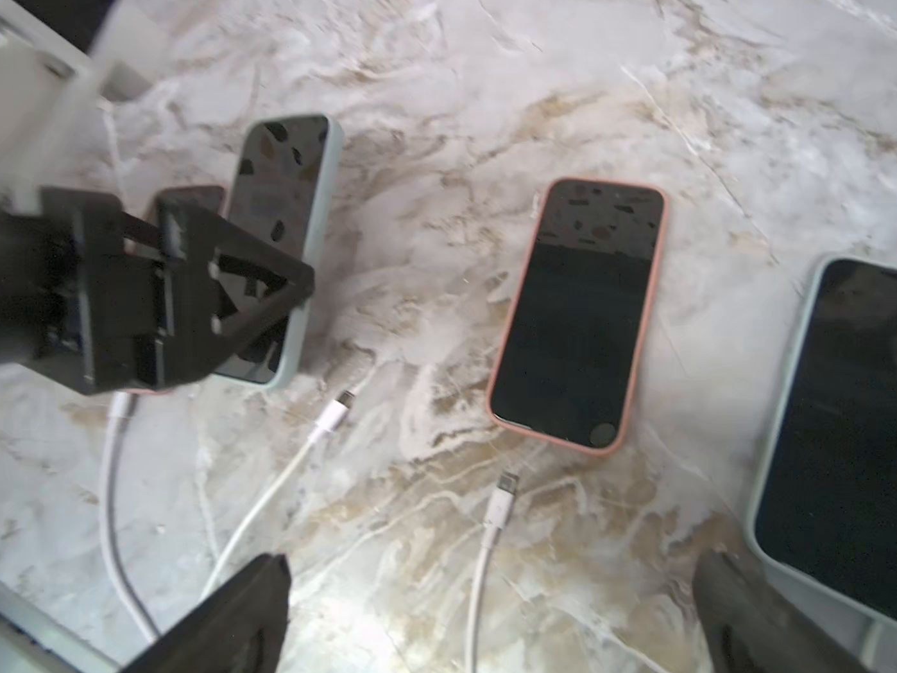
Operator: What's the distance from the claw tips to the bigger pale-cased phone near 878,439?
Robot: Around 19.3 cm, I'd say.
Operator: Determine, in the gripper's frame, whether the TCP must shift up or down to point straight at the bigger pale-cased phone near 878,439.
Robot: Move the gripper down.
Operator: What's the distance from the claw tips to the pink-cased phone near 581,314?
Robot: Around 16.1 cm, I'd say.
